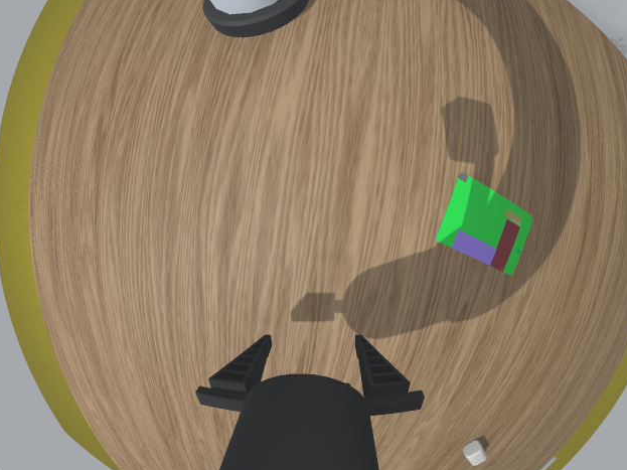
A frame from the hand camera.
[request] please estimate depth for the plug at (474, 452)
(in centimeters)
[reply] 17.6cm
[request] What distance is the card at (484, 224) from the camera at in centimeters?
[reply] 15.8cm
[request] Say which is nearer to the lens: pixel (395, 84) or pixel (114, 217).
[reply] pixel (395, 84)
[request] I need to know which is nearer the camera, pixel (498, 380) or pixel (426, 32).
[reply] pixel (426, 32)
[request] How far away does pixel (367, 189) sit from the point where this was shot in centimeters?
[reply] 16.3cm
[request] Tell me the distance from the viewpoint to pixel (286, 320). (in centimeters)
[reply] 18.2cm
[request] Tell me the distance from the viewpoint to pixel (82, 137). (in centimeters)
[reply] 17.5cm
